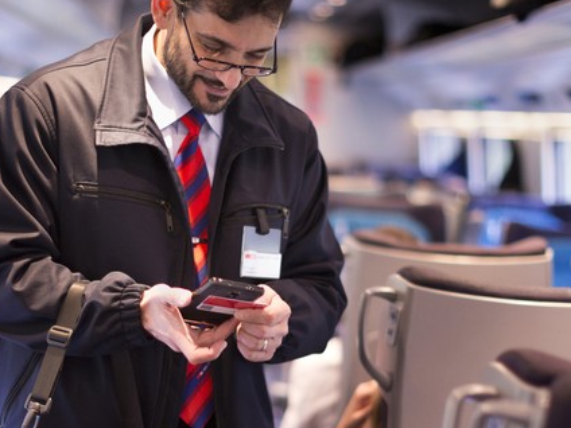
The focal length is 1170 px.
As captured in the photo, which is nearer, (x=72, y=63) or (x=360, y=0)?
(x=72, y=63)

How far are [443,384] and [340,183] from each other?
28.6ft

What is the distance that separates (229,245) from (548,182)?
9238 mm

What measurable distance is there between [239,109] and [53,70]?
0.40 metres

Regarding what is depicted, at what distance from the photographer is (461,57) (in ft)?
32.2

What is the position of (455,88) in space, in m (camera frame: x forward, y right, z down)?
(12.45, 1.79, -1.32)

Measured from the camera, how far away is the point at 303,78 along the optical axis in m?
18.1

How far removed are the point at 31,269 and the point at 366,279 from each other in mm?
3227

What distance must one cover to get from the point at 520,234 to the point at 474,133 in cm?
760

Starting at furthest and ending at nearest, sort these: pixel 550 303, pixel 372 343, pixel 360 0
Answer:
pixel 360 0 > pixel 372 343 > pixel 550 303

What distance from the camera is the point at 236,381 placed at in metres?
2.44

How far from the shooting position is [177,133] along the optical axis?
2.50 metres

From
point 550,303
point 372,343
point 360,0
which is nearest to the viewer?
point 550,303

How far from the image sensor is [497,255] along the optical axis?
15.9 feet

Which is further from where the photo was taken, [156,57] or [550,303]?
[550,303]

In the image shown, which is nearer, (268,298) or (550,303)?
(268,298)

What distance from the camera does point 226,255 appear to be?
2457 millimetres

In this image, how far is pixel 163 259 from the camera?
2397mm

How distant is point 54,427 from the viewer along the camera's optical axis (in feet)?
7.84

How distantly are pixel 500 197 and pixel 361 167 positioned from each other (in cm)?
794

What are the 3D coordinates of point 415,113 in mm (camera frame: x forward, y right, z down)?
(17870, 1966, -1518)

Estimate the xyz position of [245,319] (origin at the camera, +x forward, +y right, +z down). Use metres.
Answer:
(2.32, -0.08, 0.21)

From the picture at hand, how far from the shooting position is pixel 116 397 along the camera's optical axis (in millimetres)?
2389
